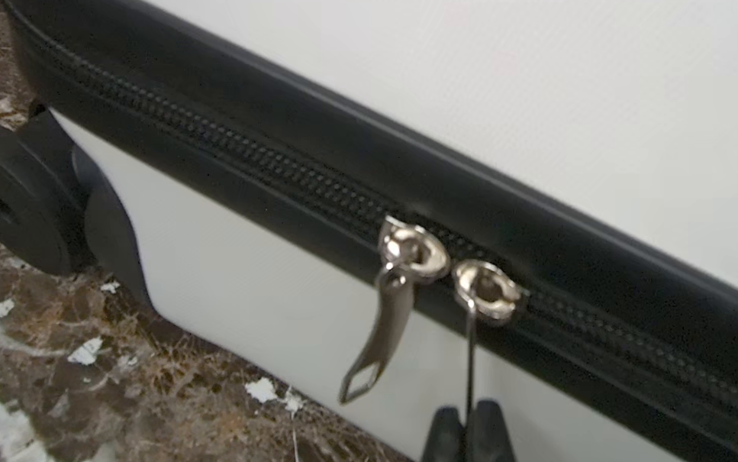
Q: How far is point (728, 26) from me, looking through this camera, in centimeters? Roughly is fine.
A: 6 cm
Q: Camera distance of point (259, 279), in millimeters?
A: 138 mm
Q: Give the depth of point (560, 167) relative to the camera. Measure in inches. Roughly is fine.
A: 3 in
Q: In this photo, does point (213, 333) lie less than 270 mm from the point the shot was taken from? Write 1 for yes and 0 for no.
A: 1
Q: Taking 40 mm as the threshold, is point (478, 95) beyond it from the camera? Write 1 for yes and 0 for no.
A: 1
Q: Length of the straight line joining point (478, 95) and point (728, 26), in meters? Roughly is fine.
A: 0.04 m
